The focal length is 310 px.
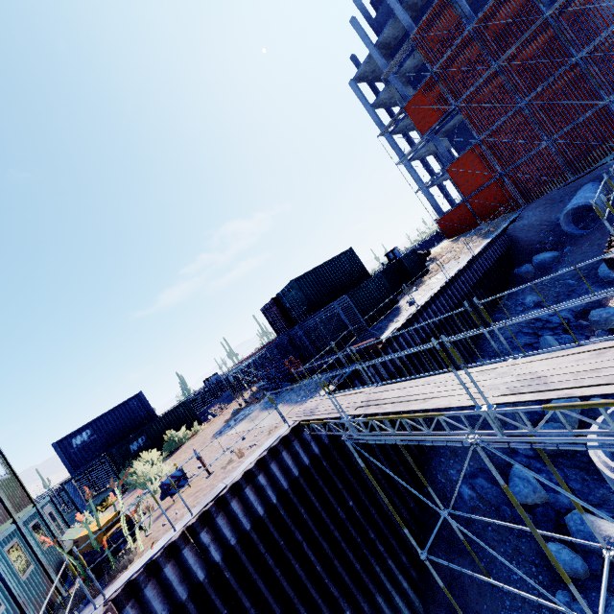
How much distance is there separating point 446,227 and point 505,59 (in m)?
15.1

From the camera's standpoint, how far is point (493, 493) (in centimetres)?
1120

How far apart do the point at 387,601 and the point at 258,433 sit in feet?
22.4

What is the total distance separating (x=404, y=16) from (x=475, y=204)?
20190 mm

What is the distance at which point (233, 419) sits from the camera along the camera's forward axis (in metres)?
19.3

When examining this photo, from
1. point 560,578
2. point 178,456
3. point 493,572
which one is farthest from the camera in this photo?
point 178,456

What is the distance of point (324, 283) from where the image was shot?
20047 mm

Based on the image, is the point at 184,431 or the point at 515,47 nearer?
the point at 184,431

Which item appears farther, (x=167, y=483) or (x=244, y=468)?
(x=167, y=483)

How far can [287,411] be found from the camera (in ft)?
42.2

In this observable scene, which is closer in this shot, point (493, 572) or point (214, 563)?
point (214, 563)

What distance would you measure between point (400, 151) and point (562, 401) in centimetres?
3371

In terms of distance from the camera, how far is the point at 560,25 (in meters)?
24.3

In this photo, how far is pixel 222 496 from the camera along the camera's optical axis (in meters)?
8.78

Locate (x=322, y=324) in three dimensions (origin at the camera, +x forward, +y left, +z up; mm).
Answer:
(17672, -911, -1022)

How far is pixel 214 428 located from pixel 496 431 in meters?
20.4

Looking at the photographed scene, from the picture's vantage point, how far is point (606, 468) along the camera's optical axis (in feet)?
22.6

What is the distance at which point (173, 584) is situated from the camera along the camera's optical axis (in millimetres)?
7586

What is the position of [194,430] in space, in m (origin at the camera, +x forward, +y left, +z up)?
(23.42, 8.60, -9.41)

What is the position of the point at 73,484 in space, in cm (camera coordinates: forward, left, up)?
(2169, 1650, -1250)

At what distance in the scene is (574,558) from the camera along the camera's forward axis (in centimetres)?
849

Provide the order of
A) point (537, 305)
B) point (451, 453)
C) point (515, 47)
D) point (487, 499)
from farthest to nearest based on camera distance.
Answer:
point (515, 47) > point (537, 305) > point (451, 453) > point (487, 499)

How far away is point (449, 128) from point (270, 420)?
3738 cm
